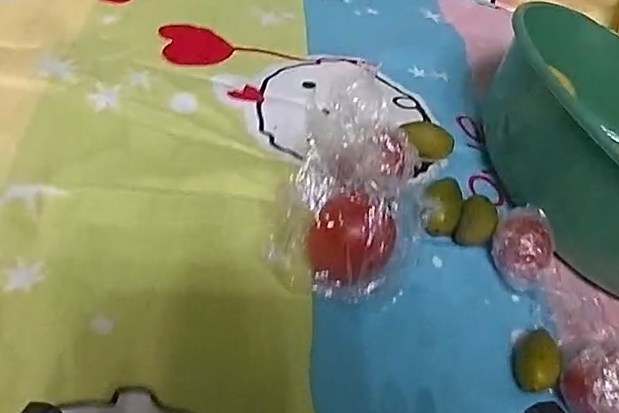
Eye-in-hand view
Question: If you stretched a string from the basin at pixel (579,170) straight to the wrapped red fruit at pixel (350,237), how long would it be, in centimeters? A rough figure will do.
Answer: It's about 11 cm.

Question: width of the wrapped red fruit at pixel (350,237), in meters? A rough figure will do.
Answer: Looks like 0.03 m.

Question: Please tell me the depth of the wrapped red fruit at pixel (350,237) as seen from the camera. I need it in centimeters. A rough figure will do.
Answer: Approximately 19 cm.

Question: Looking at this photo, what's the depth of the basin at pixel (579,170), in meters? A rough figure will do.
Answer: It's roughly 0.22 m from the lens.

